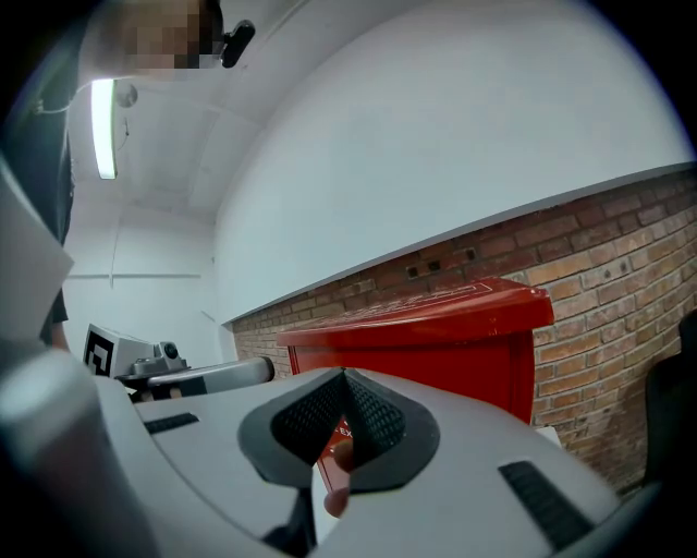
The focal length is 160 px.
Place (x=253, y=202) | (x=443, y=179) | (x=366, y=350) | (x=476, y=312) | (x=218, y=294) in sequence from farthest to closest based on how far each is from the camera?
(x=218, y=294) → (x=253, y=202) → (x=443, y=179) → (x=366, y=350) → (x=476, y=312)

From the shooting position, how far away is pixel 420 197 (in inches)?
15.56

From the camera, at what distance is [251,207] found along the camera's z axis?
1.109 metres

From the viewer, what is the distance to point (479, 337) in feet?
0.333

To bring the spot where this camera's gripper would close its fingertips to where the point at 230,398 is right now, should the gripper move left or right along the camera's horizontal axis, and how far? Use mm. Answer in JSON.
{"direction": "left", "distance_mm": 50}

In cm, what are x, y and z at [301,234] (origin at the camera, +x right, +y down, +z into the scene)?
(-20.9, -20.5, 70.3)

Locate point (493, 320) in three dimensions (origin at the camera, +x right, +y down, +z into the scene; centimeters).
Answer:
(10.6, 2.9, 9.5)

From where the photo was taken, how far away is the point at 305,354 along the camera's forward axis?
23.6 centimetres

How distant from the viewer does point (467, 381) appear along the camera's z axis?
0.104 metres

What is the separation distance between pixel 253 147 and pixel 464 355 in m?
2.064

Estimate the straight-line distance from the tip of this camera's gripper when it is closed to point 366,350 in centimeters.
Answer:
6.6

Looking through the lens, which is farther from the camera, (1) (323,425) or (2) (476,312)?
(2) (476,312)

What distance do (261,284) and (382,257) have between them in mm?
796

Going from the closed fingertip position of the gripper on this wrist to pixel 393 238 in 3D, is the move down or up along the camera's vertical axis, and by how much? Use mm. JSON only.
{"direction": "up", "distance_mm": 174}

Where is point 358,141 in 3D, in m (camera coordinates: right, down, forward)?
(0.040, -0.527, 0.511)

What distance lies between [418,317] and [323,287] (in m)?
0.692

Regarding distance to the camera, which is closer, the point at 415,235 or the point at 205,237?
the point at 415,235

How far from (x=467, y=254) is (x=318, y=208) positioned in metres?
0.567

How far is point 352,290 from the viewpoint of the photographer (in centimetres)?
70.2

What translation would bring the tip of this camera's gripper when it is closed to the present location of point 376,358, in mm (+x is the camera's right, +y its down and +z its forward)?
(35, 25, 50)

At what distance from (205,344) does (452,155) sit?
2.720 metres

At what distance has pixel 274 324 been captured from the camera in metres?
1.121

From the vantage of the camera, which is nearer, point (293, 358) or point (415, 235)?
point (293, 358)

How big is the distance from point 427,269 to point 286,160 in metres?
0.964

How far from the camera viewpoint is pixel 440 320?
12.2cm

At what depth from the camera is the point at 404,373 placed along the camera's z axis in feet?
0.454

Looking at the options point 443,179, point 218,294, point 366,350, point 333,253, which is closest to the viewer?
point 366,350
